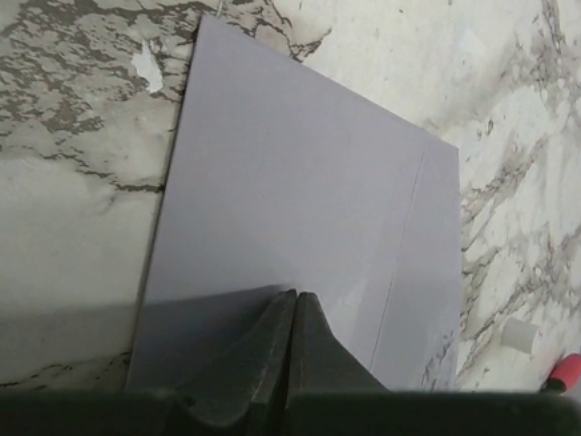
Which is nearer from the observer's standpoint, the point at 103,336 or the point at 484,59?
the point at 103,336

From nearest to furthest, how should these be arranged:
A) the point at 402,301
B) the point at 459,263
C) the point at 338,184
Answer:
1. the point at 338,184
2. the point at 402,301
3. the point at 459,263

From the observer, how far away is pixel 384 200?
0.601 ft

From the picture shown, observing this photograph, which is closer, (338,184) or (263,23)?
(263,23)

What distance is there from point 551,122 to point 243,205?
0.26 meters

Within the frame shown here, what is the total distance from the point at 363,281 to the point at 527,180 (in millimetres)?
175

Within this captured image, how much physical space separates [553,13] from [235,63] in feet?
0.77

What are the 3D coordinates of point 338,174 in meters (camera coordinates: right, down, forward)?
(0.015, -0.013, 0.160)

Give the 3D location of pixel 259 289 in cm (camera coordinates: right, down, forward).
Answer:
(-0.8, 1.9, 14.3)

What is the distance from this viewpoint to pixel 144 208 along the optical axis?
0.365ft

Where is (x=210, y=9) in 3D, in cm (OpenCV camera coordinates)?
(-1.7, -4.4, 11.4)

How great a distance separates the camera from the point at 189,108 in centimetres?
11.5

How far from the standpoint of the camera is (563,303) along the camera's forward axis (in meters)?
0.47

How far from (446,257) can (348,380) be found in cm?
16.6

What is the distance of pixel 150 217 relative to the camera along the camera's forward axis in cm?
11.3

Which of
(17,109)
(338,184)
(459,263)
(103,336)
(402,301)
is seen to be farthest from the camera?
(459,263)

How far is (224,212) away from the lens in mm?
128

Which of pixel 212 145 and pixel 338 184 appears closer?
pixel 212 145

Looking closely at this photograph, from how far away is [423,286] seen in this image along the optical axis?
223 mm

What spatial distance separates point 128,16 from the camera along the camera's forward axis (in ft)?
0.33

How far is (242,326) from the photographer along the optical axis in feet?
0.46

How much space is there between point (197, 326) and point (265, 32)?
73mm

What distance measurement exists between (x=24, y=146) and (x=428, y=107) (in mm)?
146
